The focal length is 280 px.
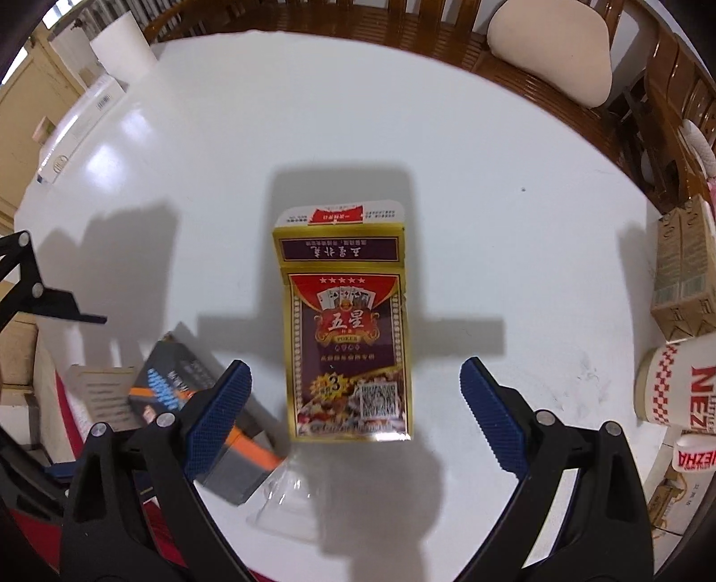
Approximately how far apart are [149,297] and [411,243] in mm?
178

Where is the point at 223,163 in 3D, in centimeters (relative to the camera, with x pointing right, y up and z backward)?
(-10.1, 9.2, -17.3)

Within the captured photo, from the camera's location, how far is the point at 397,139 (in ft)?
0.569

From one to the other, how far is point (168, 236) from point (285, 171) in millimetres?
97

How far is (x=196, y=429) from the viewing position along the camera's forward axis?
0.063m

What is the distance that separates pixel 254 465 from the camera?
0.108 meters

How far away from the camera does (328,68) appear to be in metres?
0.197

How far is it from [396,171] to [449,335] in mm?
107

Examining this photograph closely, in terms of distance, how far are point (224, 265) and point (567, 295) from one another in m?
0.223

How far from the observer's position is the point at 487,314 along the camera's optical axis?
14.5 centimetres

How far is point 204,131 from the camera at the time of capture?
18.3 cm

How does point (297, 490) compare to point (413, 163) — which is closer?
point (297, 490)

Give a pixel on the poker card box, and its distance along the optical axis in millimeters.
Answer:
(346, 340), 124 millimeters

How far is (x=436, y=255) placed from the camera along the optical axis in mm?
153

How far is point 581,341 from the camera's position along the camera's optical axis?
0.451 feet

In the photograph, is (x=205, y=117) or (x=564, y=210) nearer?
(x=564, y=210)

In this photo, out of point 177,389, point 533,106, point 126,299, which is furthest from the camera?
point 533,106

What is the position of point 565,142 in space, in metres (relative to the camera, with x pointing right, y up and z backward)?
(0.195, 0.136, -0.176)
